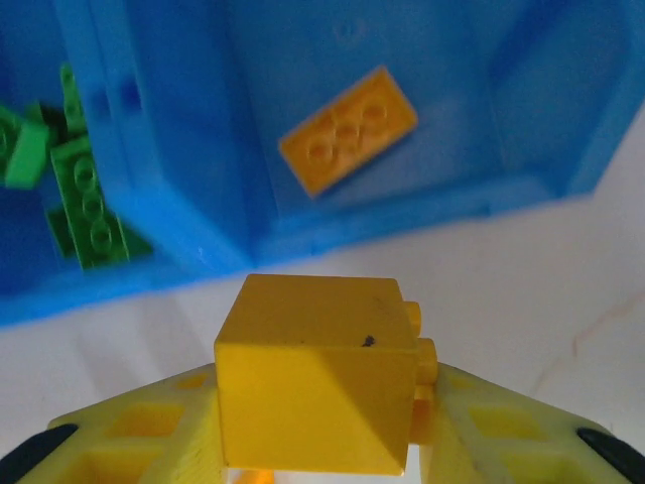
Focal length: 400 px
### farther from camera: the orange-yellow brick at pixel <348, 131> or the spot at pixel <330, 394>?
The orange-yellow brick at pixel <348, 131>.

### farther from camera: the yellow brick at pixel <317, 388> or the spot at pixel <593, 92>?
The spot at pixel <593, 92>.

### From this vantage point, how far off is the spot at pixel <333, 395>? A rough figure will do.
About 8 cm.

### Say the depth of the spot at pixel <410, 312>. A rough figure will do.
About 9 cm.

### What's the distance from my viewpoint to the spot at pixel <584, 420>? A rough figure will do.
About 7 cm.

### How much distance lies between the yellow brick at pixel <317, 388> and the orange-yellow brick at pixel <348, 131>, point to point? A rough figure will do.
About 15 cm.

